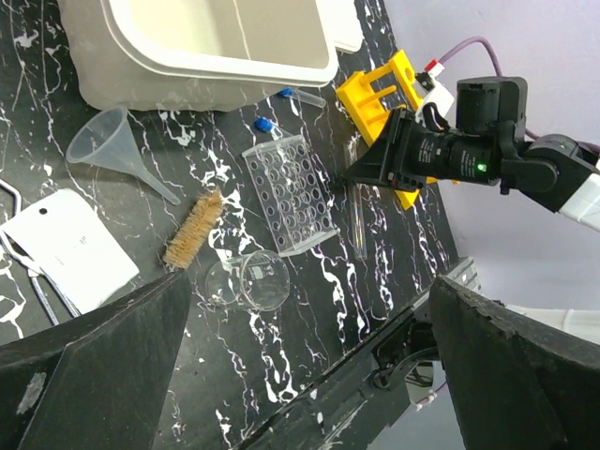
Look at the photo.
<question>Is a small leftward camera yaw a good way to centre the funnel?</question>
<answer>Yes</answer>
<question>Which half of the frame is the worse place to drop a tool that must not touch the funnel, left or right?</question>
<answer>Left</answer>
